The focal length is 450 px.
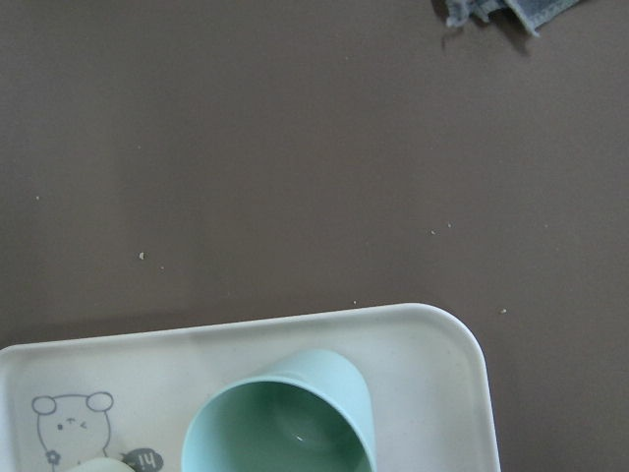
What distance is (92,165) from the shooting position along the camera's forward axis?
28.4 cm

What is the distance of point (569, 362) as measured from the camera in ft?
0.742

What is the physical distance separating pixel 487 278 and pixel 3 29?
341mm

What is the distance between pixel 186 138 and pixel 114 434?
0.186 meters

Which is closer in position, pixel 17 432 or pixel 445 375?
pixel 445 375

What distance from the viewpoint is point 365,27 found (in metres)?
0.248

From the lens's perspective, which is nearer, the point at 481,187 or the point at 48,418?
the point at 481,187

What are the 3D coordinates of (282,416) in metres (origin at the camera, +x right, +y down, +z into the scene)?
(-0.018, 0.101, 0.253)

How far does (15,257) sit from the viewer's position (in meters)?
0.296

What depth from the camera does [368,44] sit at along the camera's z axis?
247 mm

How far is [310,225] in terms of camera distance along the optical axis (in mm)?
254

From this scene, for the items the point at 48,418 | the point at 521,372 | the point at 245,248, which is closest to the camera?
the point at 521,372

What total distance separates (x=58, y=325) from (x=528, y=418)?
0.280 meters

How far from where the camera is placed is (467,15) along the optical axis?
231 millimetres

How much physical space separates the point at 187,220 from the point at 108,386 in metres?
0.115

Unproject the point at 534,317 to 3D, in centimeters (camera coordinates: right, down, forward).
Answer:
(11.0, 4.2, 23.0)

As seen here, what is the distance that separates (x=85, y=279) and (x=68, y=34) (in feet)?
0.511

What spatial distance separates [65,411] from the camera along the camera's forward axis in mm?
286

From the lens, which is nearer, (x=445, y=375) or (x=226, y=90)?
(x=445, y=375)

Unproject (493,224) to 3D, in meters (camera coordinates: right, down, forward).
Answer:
(0.092, -0.005, 0.234)

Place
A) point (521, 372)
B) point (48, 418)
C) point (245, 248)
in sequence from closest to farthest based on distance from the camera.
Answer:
point (521, 372), point (245, 248), point (48, 418)

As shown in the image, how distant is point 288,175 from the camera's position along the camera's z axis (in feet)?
0.844

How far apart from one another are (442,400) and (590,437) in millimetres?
72
